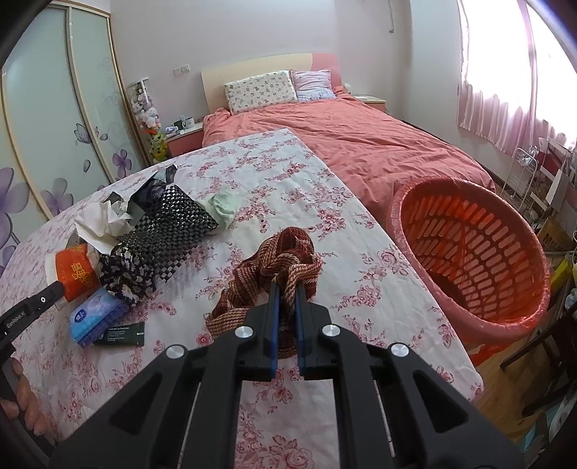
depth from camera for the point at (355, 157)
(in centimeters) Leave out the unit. 88.3
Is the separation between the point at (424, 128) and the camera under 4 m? Yes
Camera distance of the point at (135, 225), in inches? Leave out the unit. 8.5
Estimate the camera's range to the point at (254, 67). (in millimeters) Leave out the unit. 1770
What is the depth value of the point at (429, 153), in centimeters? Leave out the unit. 88.3
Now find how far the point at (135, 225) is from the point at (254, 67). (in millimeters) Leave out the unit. 2310
